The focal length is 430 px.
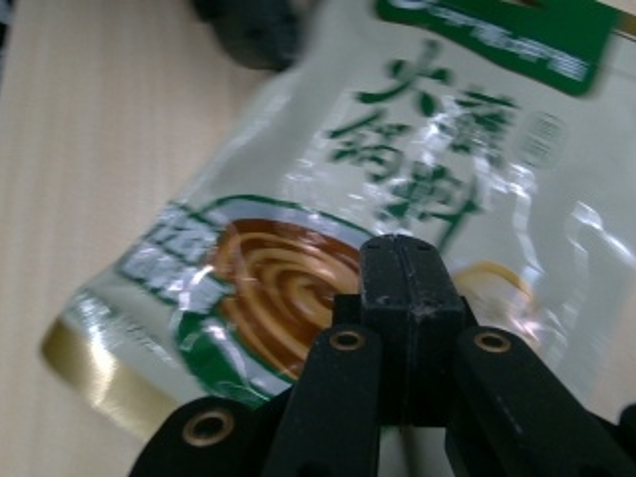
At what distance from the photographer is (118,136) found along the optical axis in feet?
0.475

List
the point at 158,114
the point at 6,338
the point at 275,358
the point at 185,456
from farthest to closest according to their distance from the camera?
the point at 158,114, the point at 6,338, the point at 275,358, the point at 185,456

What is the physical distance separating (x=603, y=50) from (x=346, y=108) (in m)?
0.090

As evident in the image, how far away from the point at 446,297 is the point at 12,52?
0.584 ft

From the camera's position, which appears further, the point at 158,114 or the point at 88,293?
the point at 158,114

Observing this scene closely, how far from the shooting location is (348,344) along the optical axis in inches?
2.72

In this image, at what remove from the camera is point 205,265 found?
0.399 feet

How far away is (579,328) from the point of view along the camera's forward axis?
10.5cm

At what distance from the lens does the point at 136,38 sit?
0.163 meters

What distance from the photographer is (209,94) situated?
148 mm

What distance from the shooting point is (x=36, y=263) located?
12.9 centimetres

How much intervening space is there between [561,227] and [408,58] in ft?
0.245

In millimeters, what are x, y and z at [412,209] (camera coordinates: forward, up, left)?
(122, 8, -27)

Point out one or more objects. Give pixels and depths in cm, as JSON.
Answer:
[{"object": "pouch", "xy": [398, 167], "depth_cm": 12.8}]

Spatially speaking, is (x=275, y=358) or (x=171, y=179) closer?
(x=275, y=358)

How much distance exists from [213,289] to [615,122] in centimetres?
13.1

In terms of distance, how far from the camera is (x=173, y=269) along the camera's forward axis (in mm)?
122

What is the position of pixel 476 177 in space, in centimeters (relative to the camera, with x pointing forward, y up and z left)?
(12.5, 1.8, -4.7)
